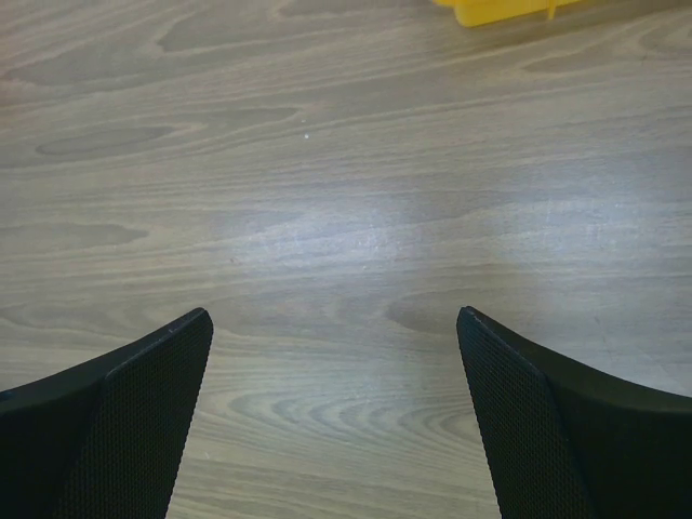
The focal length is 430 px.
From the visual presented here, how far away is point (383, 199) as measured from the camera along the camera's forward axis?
0.891 ft

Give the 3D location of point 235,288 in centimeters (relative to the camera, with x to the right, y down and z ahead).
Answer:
(-8.2, 1.9, 30.8)

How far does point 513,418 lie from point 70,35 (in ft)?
1.48

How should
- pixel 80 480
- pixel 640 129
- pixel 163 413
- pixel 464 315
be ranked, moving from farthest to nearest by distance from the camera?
1. pixel 640 129
2. pixel 464 315
3. pixel 163 413
4. pixel 80 480

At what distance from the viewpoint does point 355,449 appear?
0.28 metres

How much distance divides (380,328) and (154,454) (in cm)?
18.0

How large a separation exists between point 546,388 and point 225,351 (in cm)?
26.5

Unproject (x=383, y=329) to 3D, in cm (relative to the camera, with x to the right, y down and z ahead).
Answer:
(2.2, 4.3, 27.1)

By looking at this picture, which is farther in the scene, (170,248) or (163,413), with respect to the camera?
(170,248)

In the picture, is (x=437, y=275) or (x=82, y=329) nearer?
(x=437, y=275)

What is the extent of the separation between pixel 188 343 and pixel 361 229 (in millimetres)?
164

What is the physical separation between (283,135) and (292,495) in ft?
0.82

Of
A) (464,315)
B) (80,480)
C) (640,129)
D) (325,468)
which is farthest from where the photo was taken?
(325,468)

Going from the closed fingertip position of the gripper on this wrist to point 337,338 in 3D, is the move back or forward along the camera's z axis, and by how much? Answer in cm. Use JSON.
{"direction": "forward", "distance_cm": 13.2}

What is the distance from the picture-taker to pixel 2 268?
39.3cm

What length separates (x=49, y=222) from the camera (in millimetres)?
372

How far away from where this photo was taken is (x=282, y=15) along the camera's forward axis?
0.972ft

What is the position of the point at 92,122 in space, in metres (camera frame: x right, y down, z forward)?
(-0.217, -0.118, 0.356)

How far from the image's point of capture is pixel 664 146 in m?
0.22

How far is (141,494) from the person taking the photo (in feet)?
0.33

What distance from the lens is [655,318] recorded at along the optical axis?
0.728ft

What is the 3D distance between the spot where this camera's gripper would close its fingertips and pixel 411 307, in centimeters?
12.5

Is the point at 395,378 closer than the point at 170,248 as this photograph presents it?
Yes

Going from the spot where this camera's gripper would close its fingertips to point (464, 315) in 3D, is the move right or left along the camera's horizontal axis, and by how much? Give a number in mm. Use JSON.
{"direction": "right", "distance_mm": 45}

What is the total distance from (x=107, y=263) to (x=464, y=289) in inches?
11.25

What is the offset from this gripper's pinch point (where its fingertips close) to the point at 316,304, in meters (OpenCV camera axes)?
(-0.016, 0.009, 0.137)

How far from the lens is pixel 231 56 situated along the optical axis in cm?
31.0
